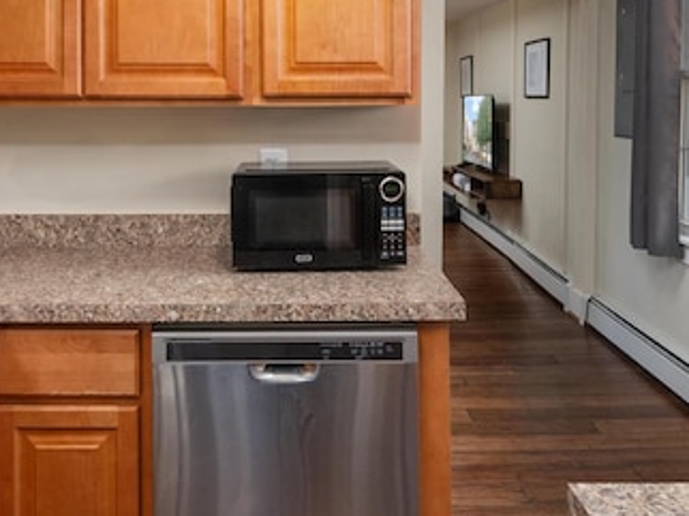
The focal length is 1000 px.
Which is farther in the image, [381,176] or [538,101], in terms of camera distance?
[538,101]

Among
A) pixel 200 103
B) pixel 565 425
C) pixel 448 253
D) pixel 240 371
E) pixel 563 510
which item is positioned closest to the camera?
pixel 240 371

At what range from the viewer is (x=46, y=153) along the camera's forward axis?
291 centimetres

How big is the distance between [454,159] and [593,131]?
5662 mm

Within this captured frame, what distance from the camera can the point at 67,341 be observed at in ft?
7.09

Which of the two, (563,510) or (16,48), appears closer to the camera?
(16,48)

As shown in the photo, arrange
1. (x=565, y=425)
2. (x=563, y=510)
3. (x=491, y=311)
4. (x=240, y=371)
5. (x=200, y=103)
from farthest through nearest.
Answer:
(x=491, y=311) → (x=565, y=425) → (x=563, y=510) → (x=200, y=103) → (x=240, y=371)

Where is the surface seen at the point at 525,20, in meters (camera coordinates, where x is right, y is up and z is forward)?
(1.40, 1.85, 7.80)

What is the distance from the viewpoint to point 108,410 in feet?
7.15

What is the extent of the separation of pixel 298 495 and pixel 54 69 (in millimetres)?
1237

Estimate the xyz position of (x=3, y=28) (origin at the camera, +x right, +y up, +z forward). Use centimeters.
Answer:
(-88, 59, 250)

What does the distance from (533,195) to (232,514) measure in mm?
5859

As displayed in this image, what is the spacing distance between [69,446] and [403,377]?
753 millimetres

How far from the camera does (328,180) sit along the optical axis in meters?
2.46

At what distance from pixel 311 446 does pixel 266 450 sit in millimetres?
98

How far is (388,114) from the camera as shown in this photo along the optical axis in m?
2.92

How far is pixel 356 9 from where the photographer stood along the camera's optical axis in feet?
8.35

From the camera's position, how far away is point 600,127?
19.6ft

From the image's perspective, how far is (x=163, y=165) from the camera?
9.58 feet

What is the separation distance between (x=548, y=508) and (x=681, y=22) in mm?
2446

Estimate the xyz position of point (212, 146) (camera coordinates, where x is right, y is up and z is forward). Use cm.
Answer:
(-39, 33, 292)

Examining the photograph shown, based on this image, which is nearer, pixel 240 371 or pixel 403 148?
pixel 240 371

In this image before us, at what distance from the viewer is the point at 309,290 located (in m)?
2.28
